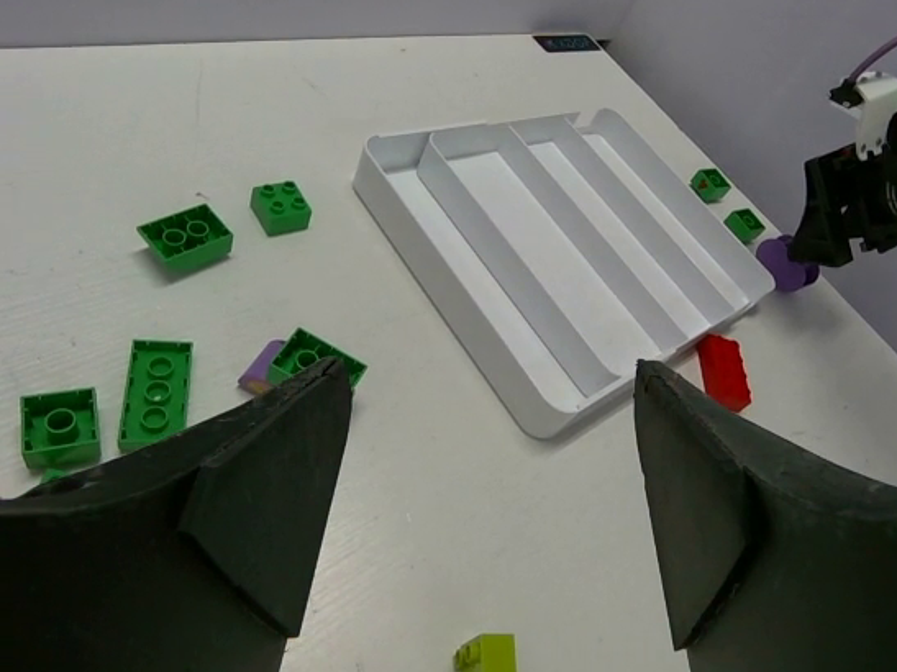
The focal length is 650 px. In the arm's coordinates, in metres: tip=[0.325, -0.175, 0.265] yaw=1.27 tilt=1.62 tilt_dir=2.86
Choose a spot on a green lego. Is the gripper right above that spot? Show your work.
Green lego: at (158, 367)
Spot straight below the gripper: (302, 645)
Gap right in the picture ≈ -0.114 m
Gap up in the picture ≈ 0.130 m
Picture right, in the arm's axes = (cos(yaw), sin(yaw)) = (cos(1.27), sin(1.27)) = (0.296, 0.955)
Picture up, in the arm's axes = (-sin(yaw), cos(yaw)) = (-0.955, 0.296)
Move = gap right × picture right + gap up × picture up = -0.114 × (0.296, 0.955) + 0.130 × (-0.955, 0.296) = (-0.158, -0.070) m
Goal = tip + move = (0.325, -0.175) + (-0.158, -0.070) = (0.167, -0.245) m
Distance to move = √((-0.158)² + (-0.070)²) = 0.173 m
Lined up (within 0.02 m)? 0.173 ≥ 0.02, so no
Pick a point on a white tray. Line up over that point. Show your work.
White tray: at (560, 246)
Spot straight below the gripper: (302, 645)
Gap right in the picture ≈ 0.152 m
Gap up in the picture ≈ 0.340 m
Picture right, in the arm's axes = (cos(yaw), sin(yaw)) = (cos(1.27), sin(1.27)) = (0.296, 0.955)
Picture up, in the arm's axes = (-sin(yaw), cos(yaw)) = (-0.955, 0.296)
Move = gap right × picture right + gap up × picture up = 0.152 × (0.296, 0.955) + 0.340 × (-0.955, 0.296) = (-0.280, 0.246) m
Goal = tip + move = (0.325, -0.175) + (-0.280, 0.246) = (0.045, 0.071) m
Distance to move = √((-0.280)² + 0.246²) = 0.373 m
Lined up to begin with (within 0.02 m)? 0.373 ≥ 0.02, so no
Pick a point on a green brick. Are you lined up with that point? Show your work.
Green brick: at (59, 422)
Spot straight below the gripper: (302, 645)
Gap right in the picture ≈ -0.144 m
Gap up in the picture ≈ 0.083 m
Picture right, in the arm's axes = (cos(yaw), sin(yaw)) = (cos(1.27), sin(1.27)) = (0.296, 0.955)
Picture up, in the arm's axes = (-sin(yaw), cos(yaw)) = (-0.955, 0.296)
Move = gap right × picture right + gap up × picture up = -0.144 × (0.296, 0.955) + 0.083 × (-0.955, 0.296) = (-0.122, -0.113) m
Goal = tip + move = (0.325, -0.175) + (-0.122, -0.113) = (0.203, -0.288) m
Distance to move = √((-0.122)² + (-0.113)²) = 0.166 m
Lined up (within 0.02 m)? 0.166 ≥ 0.02, so no
